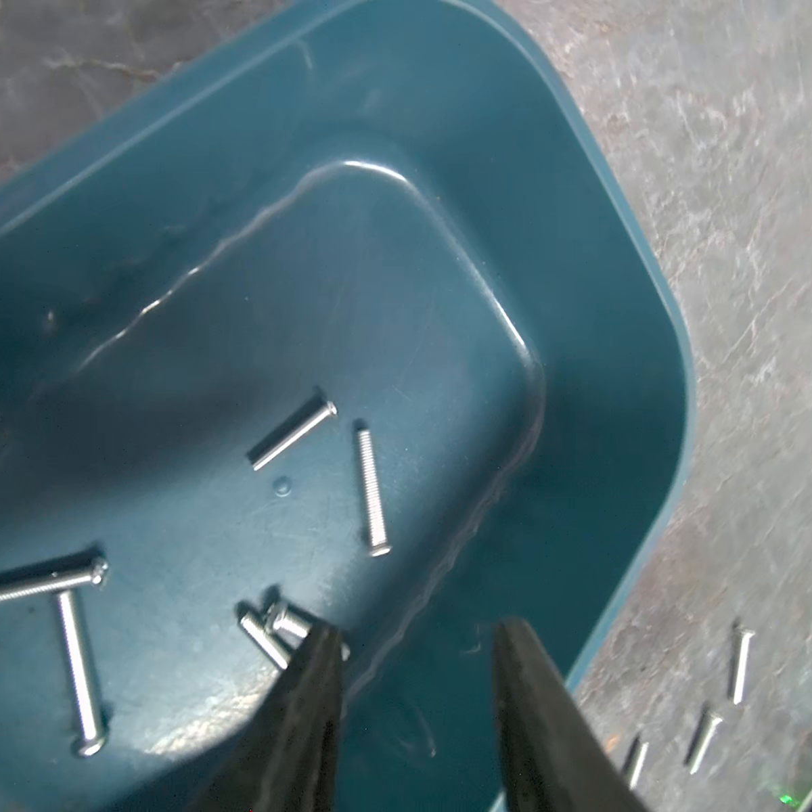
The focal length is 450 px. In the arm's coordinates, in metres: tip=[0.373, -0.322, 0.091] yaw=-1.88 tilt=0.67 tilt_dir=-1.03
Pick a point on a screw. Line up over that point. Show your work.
Screw: at (325, 413)
Spot straight below the gripper: (318, 555)
Offset right in the image ≈ 0.002 m
Offset up in the image ≈ 0.046 m
Image right, in the arm's axes = (cos(yaw), sin(yaw)) = (cos(-1.88), sin(-1.88)) = (-0.304, -0.953)
Image up, in the arm's axes = (-sin(yaw), cos(yaw)) = (0.953, -0.304)
Move = offset right · image right + offset up · image up = 0.002 · (-0.304, -0.953) + 0.046 · (0.953, -0.304) = (0.043, -0.016) m
New position = tip + move = (0.373, -0.322) + (0.043, -0.016) = (0.416, -0.338) m
Length of the move = √(0.043² + (-0.016)²) = 0.046 m
Already lined up (within 0.02 m)? 0.046 ≥ 0.02, so no
